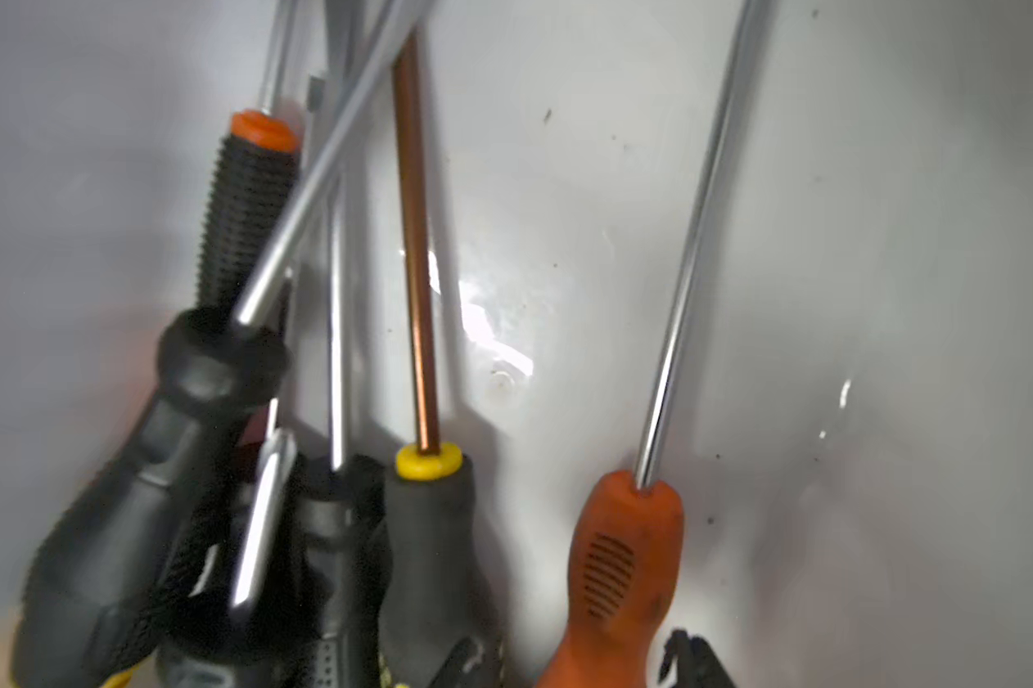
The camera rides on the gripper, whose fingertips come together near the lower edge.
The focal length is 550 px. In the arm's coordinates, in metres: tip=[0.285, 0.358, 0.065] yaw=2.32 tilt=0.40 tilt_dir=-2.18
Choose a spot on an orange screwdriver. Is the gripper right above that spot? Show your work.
Orange screwdriver: pixel (624, 565)
Spot straight below the gripper: (583, 629)
Offset right in the image ≈ 0.007 m
Offset up in the image ≈ 0.014 m
Image right, in the arm's axes = (cos(yaw), sin(yaw)) = (cos(2.32), sin(2.32)) = (-0.681, 0.732)
Image up, in the arm's axes = (-sin(yaw), cos(yaw)) = (-0.732, -0.681)
Move = offset right × image right + offset up × image up = 0.007 × (-0.681, 0.732) + 0.014 × (-0.732, -0.681) = (-0.015, -0.004) m
Goal = tip + move = (0.285, 0.358) + (-0.015, -0.004) = (0.270, 0.354) m
Length of the move = √((-0.015)² + (-0.004)²) = 0.016 m
Lined up (within 0.02 m)? 0.016 < 0.02, so yes
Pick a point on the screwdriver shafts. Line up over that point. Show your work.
Screwdriver shafts: pixel (343, 123)
Spot straight below the gripper: (583, 629)
Offset right in the image ≈ -0.041 m
Offset up in the image ≈ 0.088 m
Image right, in the arm's axes = (cos(yaw), sin(yaw)) = (cos(2.32), sin(2.32)) = (-0.681, 0.732)
Image up, in the arm's axes = (-sin(yaw), cos(yaw)) = (-0.732, -0.681)
Move = offset right × image right + offset up × image up = -0.041 × (-0.681, 0.732) + 0.088 × (-0.732, -0.681) = (-0.036, -0.090) m
Goal = tip + move = (0.285, 0.358) + (-0.036, -0.090) = (0.249, 0.268) m
Length of the move = √((-0.036)² + (-0.090)²) = 0.097 m
Lined up before moving (within 0.02 m)? 0.097 ≥ 0.02, so no
